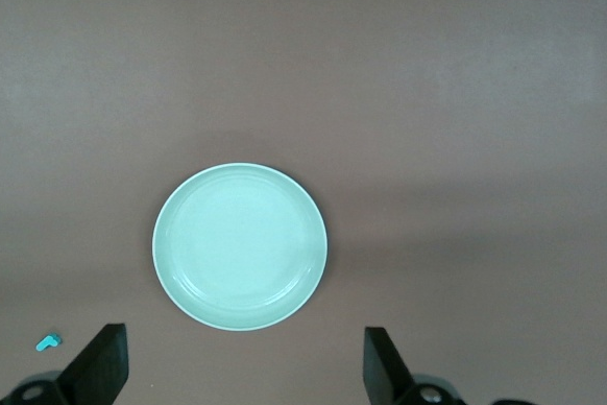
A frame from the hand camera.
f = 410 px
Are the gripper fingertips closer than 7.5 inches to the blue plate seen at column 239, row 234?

Nope.

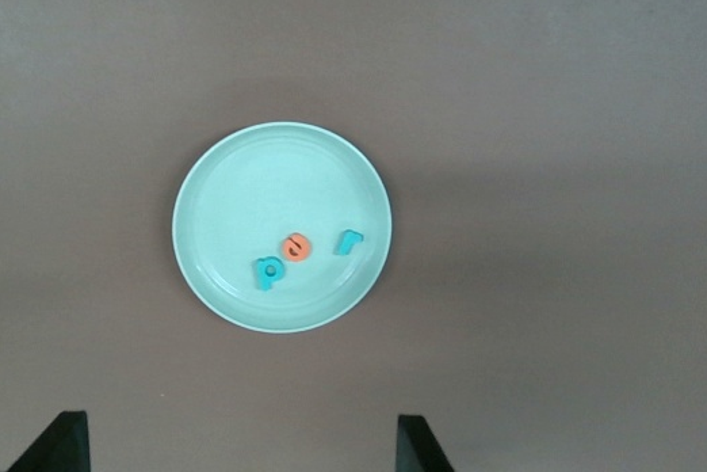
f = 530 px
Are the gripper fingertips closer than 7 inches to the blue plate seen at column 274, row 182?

Nope.

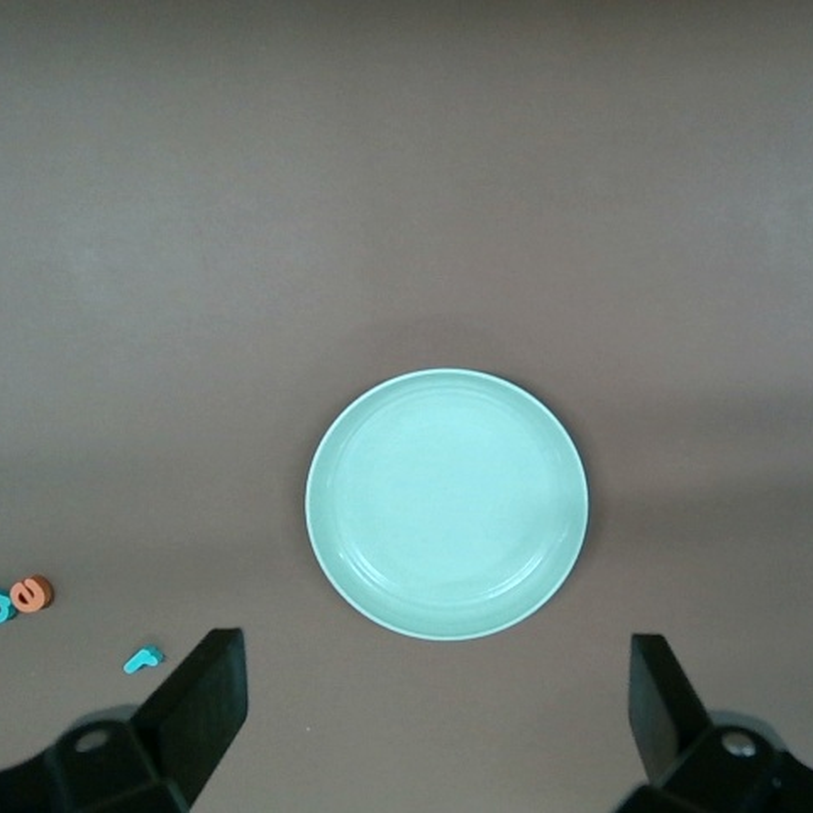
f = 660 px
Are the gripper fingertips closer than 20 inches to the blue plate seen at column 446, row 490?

Yep.

